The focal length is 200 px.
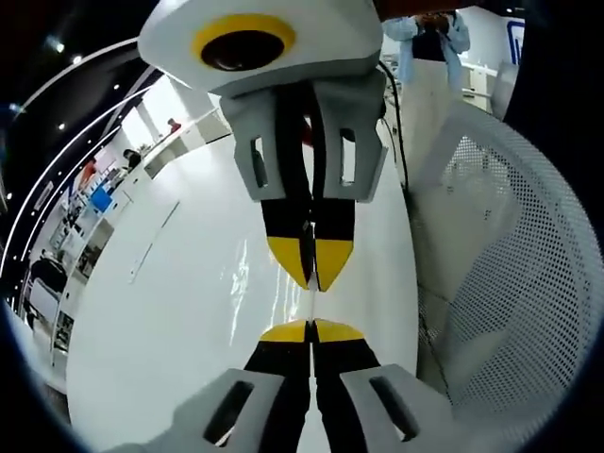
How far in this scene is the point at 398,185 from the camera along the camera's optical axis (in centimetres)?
29.6

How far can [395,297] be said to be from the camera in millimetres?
188

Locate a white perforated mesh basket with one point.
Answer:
(500,264)

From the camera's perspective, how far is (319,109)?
8.5 cm

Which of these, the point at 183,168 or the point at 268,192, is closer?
the point at 268,192

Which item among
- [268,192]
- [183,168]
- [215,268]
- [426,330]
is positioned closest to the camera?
[268,192]

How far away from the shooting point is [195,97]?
317.8 cm

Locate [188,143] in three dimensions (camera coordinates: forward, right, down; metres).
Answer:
(2.708, -1.980, -1.373)

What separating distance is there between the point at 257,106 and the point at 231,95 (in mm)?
15

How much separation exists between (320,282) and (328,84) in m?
0.121

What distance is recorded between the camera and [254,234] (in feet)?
1.042

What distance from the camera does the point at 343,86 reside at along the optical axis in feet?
0.241

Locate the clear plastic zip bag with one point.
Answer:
(310, 304)

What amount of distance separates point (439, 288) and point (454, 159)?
0.519 feet

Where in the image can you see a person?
(429,39)

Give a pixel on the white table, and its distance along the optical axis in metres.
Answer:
(170, 341), 0.218 metres

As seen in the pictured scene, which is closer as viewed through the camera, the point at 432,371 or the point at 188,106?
the point at 432,371

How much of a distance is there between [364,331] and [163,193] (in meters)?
0.810

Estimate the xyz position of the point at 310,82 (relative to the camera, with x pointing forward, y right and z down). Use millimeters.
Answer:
(76, 2, -67)

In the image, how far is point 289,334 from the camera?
87 mm

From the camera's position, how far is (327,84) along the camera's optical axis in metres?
0.074
